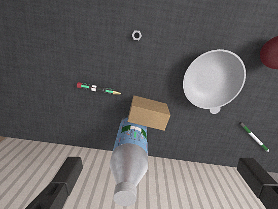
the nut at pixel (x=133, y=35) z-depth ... 27 centimetres
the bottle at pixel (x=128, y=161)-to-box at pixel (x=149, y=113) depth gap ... 6 centimetres
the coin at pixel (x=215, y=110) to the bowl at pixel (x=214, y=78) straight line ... 7 centimetres
